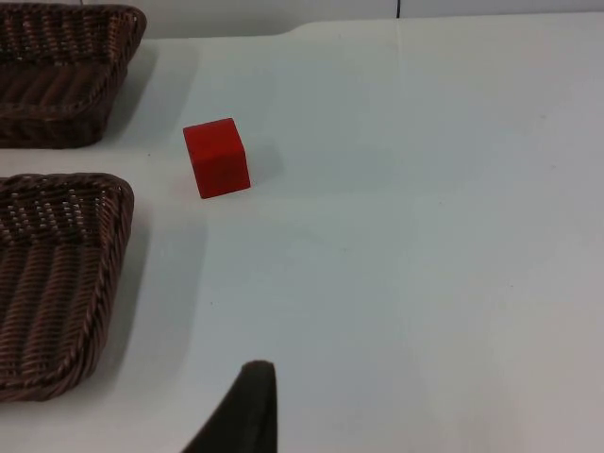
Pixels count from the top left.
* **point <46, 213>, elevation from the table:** 0.040 m
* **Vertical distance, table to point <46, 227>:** 0.027 m
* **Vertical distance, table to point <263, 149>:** 0.000 m
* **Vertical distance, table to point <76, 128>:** 0.038 m
